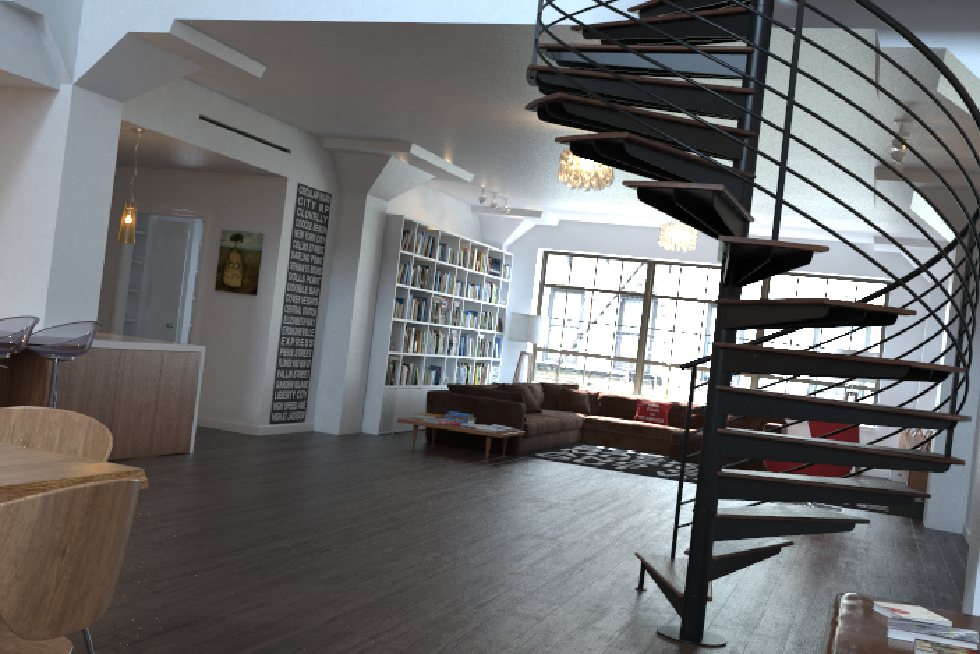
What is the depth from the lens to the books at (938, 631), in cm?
373.2
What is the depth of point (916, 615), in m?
4.03
